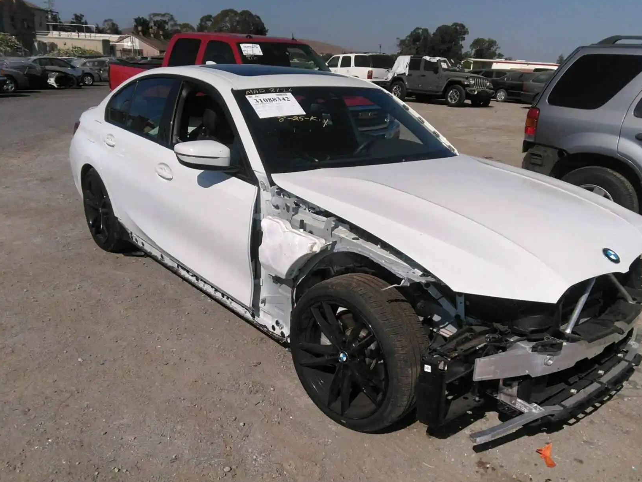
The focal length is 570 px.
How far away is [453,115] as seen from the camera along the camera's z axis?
1907 centimetres

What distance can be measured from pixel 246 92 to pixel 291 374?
1.76 metres

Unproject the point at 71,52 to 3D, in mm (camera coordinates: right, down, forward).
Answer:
(-23625, -17847, 54995)

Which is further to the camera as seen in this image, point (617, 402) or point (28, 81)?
point (28, 81)

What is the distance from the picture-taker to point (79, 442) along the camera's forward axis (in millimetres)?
2791

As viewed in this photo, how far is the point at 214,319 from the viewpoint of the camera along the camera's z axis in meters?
4.05

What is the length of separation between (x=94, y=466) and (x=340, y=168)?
2.01 metres

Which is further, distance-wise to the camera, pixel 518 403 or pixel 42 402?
pixel 42 402

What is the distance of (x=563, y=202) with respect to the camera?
3.12 metres

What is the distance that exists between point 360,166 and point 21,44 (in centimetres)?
5721

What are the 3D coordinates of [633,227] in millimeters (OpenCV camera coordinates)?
(1697, -73, 3025)

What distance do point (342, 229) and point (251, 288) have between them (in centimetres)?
77

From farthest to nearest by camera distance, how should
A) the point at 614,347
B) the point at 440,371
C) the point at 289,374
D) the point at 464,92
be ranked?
the point at 464,92 > the point at 289,374 > the point at 614,347 > the point at 440,371

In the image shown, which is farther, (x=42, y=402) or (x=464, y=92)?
(x=464, y=92)

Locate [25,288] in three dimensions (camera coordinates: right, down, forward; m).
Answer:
(-2.29, 0.37, 4.47)

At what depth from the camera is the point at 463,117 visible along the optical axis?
18590 mm

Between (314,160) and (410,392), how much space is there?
152 centimetres

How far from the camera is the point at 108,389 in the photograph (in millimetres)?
3222

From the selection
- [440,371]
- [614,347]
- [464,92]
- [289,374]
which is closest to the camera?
[440,371]

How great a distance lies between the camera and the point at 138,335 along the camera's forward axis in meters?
3.83

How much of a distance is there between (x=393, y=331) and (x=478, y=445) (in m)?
0.85

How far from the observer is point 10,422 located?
293 cm

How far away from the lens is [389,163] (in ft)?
11.7
